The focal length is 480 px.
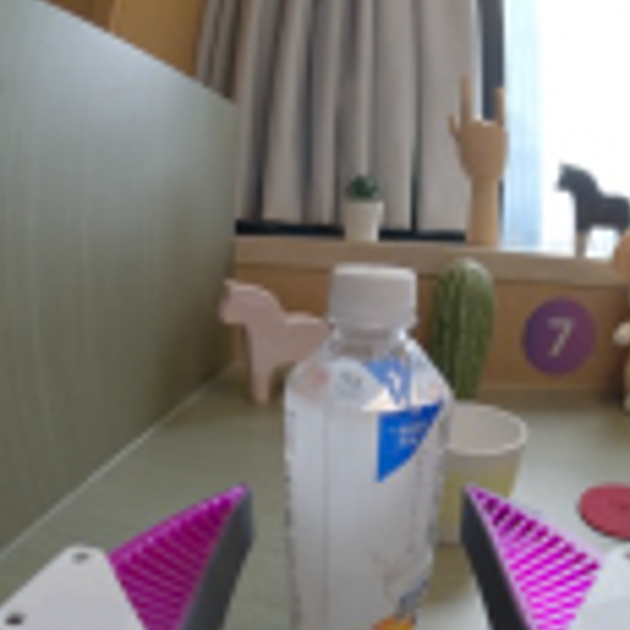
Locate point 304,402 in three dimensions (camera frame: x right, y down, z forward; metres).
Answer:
(-0.004, 0.030, 0.165)

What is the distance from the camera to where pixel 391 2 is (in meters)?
0.879

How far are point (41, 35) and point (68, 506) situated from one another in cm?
38.0

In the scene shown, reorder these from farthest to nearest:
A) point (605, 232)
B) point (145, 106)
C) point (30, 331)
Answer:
point (605, 232) > point (145, 106) > point (30, 331)

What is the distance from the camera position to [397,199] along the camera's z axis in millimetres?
939

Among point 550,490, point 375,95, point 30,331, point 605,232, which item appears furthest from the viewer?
point 375,95

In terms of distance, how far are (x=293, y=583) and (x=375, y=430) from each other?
9.3 centimetres

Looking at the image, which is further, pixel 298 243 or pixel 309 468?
pixel 298 243

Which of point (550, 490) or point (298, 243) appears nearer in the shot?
point (550, 490)

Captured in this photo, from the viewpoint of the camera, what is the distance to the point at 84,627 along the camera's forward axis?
0.067 m

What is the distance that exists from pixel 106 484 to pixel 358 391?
1.134 feet

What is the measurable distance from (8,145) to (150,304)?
0.266 metres

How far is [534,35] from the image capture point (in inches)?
41.63

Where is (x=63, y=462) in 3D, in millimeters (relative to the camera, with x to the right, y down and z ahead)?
(-220, 128, 360)

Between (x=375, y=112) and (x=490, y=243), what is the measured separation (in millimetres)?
402

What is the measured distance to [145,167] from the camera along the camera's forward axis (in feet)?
1.512

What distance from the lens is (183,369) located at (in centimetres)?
59.9

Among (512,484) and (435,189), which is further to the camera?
(435,189)

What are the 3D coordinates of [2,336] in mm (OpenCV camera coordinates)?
(-224, 17, 288)

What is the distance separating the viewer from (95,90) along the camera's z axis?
0.352m

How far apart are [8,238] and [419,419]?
0.296m

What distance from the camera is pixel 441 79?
2.972 ft

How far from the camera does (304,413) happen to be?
0.165 metres
